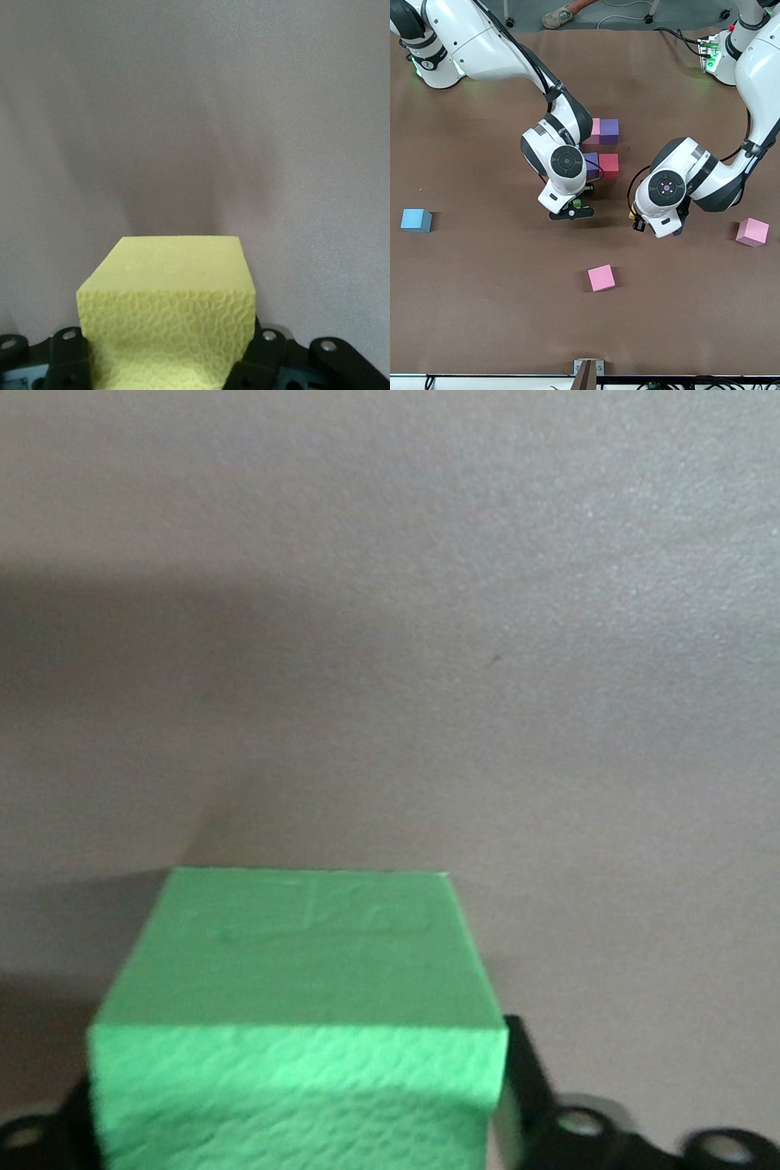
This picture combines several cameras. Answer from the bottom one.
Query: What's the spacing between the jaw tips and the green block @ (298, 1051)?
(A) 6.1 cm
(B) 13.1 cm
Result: A
